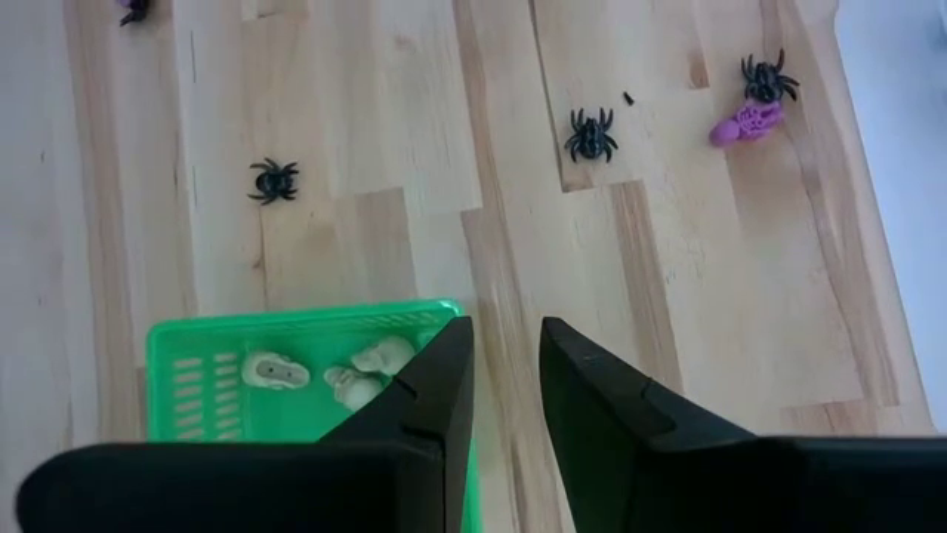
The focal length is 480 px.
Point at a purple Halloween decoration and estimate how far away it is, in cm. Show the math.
Position in the image: (758, 117)
Edges: (721, 146), (777, 100)
Apparent size = √((777 − 721)² + (146 − 100)²) = 72 px
Real size ≈ 3.6 cm
Distance = focal length × real size / apparent size = 480 × 3.6 / 72 = 24.0 cm
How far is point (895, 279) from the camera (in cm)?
23.4
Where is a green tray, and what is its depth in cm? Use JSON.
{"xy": [204, 407], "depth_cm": 24.6}
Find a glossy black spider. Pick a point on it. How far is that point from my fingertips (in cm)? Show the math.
Where the fingertips would meet: pixel (514, 345), depth ≈ 10.9 cm
Glossy black spider: pixel (274, 182), depth ≈ 28.1 cm
Ahead = object depth − fingertip depth = 28.1 − 10.9 = 17.2 cm
Right of the fingertips ≈ -12.4 cm
Down from the fingertips ≈ -6.6 cm
Distance = √(ahead² + right² + down²) = √(17.2² + (-12.4)² + (-6.6)²) = 22.2 cm
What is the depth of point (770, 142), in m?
0.249
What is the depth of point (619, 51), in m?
0.263
